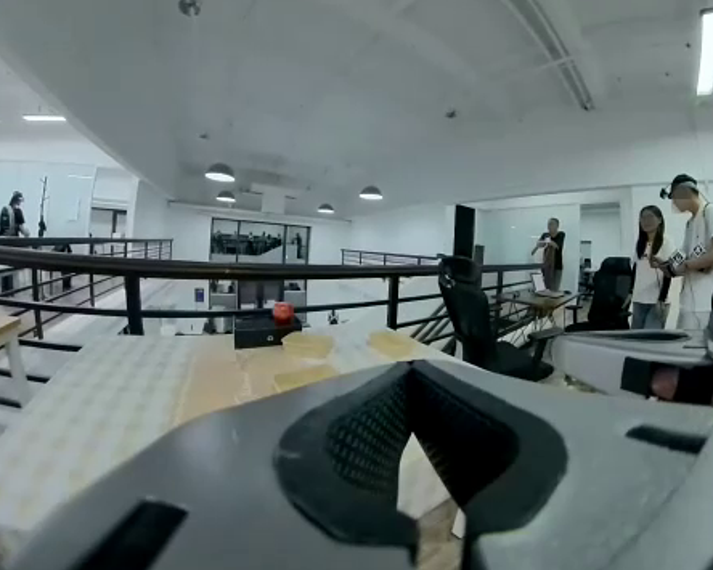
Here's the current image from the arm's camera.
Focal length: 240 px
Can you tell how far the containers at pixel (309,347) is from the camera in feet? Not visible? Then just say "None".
2.9 feet
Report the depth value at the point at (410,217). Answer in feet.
18.2 feet
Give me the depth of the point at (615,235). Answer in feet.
10.9 feet
